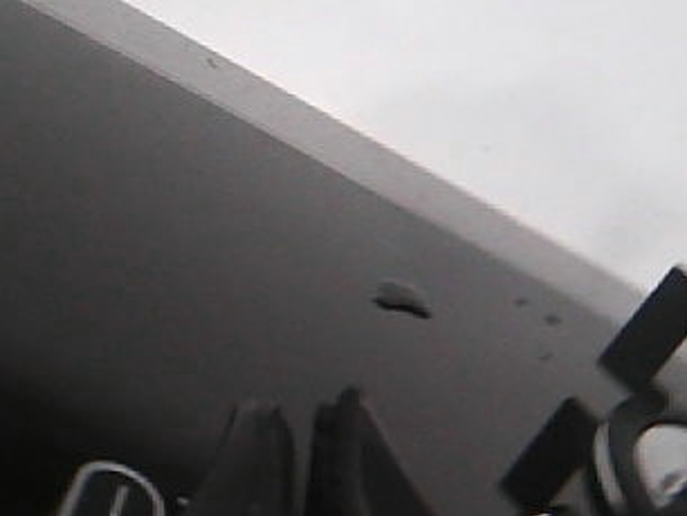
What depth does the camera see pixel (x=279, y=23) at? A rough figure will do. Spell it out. Fifty-six centimetres.
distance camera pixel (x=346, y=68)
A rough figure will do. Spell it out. Fifty-eight centimetres.
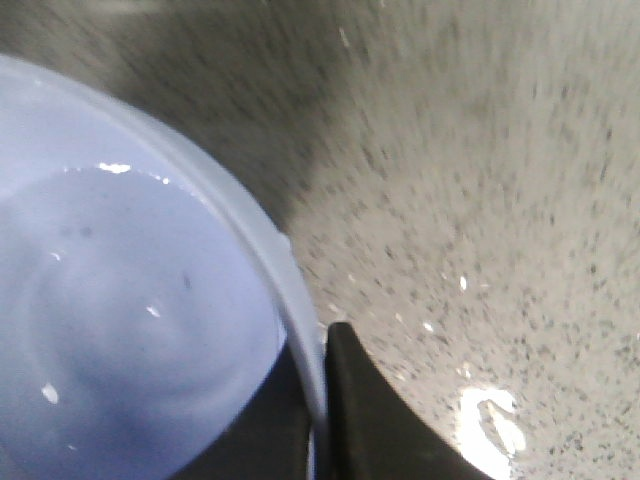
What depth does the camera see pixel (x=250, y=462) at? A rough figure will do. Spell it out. Six centimetres.
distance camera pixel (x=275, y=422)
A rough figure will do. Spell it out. Seven centimetres.
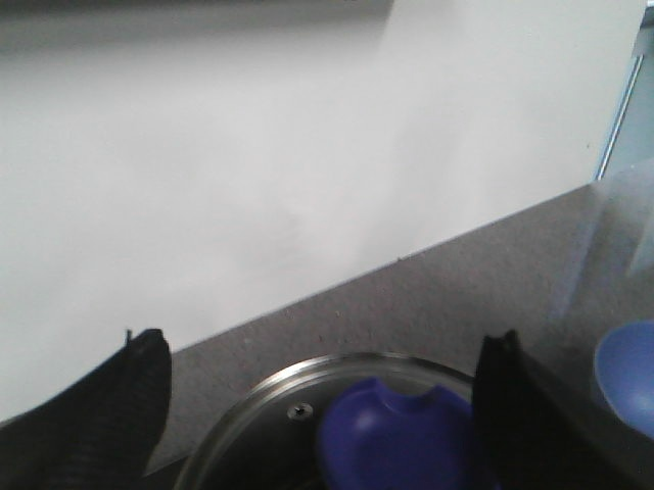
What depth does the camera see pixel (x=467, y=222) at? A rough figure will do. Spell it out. Sixty-three centimetres.
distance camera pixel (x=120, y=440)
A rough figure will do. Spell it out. Eight centimetres.
